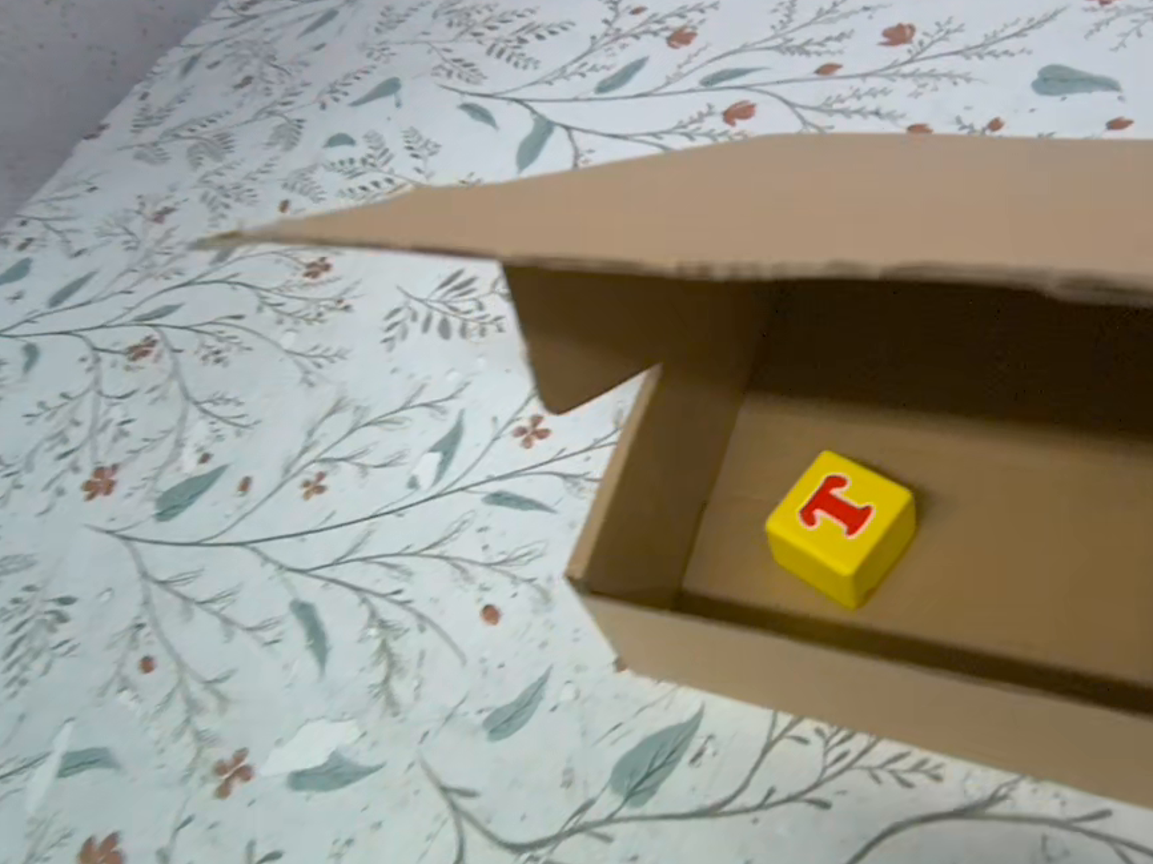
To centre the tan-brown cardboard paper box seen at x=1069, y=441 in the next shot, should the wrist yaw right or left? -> Right
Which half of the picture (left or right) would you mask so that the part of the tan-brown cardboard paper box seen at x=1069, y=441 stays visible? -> Left
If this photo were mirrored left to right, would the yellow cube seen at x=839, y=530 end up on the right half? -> No
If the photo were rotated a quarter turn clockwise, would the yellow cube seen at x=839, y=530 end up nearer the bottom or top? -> Bottom
